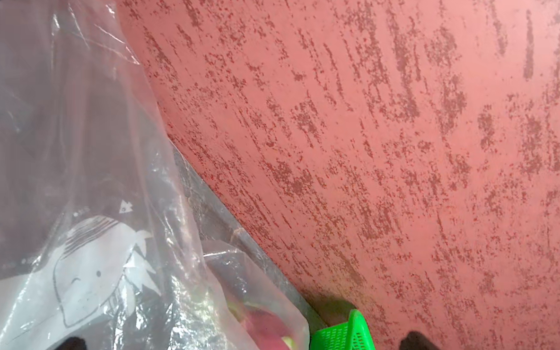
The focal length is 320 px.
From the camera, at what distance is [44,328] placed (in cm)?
22.4

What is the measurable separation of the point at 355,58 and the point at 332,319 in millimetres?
573

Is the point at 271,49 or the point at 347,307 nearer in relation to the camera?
the point at 271,49

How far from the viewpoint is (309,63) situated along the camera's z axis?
1.121ft

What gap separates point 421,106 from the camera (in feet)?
1.186

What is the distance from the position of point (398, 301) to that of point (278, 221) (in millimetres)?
300

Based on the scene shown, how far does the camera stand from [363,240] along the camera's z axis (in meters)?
0.527

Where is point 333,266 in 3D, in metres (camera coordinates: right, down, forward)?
(0.092, 0.153, 0.589)

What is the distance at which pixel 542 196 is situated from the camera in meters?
0.426

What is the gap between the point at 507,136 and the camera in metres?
0.375

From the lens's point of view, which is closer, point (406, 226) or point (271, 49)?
point (271, 49)

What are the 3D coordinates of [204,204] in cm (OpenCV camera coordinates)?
(-10.9, 3.9, 44.1)

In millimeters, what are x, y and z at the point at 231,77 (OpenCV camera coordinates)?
(-57, -105, 362)

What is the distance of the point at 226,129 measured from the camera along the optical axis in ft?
1.353

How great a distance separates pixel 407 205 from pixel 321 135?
0.532 ft

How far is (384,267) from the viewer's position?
0.571 m

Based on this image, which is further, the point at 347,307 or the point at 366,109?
the point at 347,307

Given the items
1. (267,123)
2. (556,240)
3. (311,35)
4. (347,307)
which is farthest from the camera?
(347,307)

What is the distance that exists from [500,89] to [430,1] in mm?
116

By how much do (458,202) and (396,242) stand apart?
112 mm

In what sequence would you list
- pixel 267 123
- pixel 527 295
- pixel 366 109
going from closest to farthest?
pixel 366 109 → pixel 267 123 → pixel 527 295

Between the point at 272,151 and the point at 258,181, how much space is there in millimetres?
61

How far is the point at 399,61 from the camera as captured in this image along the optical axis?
13.04 inches
